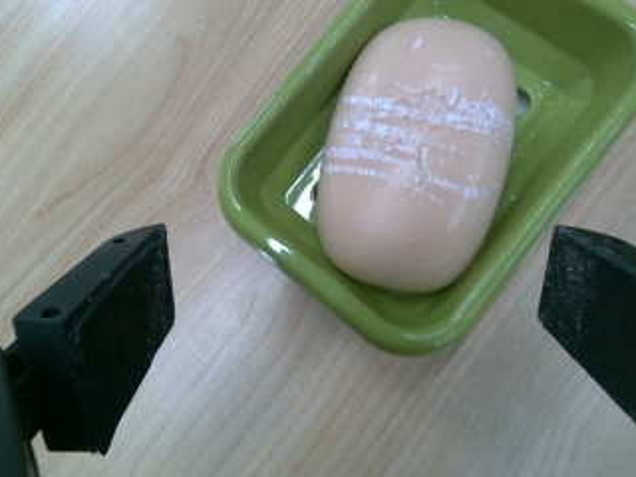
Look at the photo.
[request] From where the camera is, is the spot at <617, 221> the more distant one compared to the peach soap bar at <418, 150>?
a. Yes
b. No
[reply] a
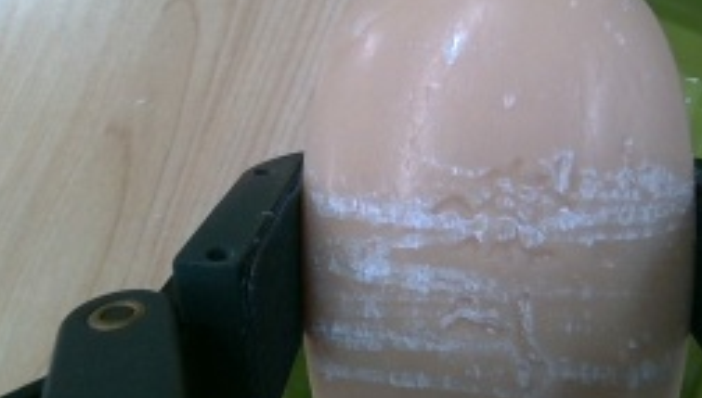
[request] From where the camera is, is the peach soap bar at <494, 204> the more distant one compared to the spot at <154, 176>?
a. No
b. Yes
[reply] a
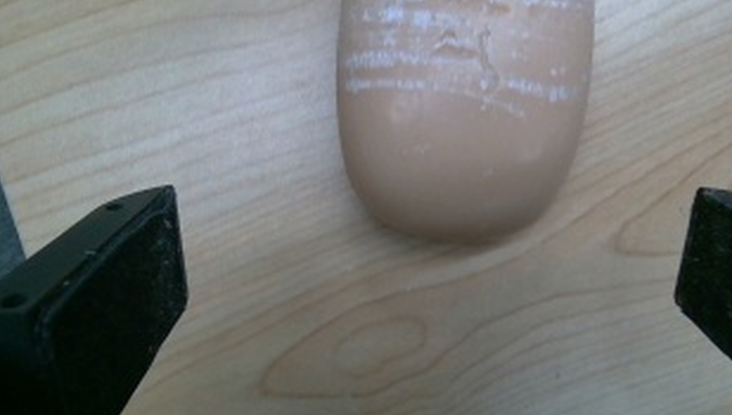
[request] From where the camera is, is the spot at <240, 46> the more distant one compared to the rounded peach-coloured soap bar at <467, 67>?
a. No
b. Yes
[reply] b
